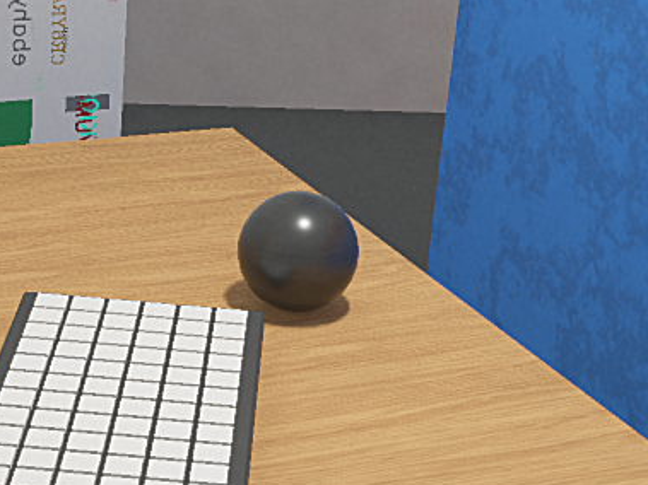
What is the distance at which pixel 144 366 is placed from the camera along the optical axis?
35.99 inches

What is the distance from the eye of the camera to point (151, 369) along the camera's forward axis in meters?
0.911

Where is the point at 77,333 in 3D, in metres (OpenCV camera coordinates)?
(-0.125, 0.046, 0.942)

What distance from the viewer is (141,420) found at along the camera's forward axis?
2.823ft

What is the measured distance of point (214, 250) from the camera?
1107mm

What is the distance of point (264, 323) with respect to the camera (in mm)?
986

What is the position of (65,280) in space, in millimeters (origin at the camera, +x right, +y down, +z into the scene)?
(-145, 22, 1045)

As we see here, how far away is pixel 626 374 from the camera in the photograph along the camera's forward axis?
124.8 centimetres

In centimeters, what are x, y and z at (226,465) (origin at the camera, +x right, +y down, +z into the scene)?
(-4.3, 10.0, 83.1)

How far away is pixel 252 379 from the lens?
3.011ft

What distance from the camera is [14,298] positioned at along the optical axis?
1.017 meters

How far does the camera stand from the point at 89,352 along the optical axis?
93.0cm
